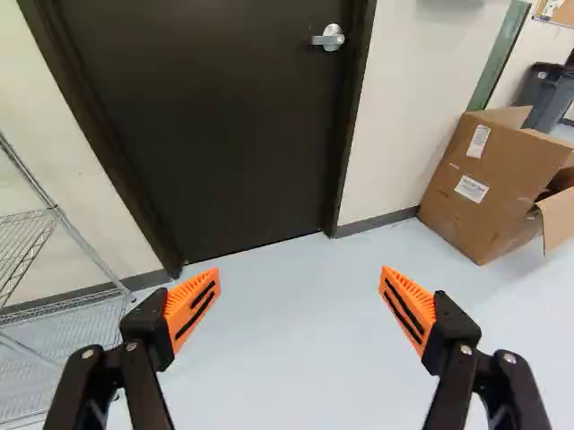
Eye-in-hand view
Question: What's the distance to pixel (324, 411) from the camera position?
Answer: Estimated at 757mm.

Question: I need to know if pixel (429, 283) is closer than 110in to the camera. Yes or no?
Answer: yes

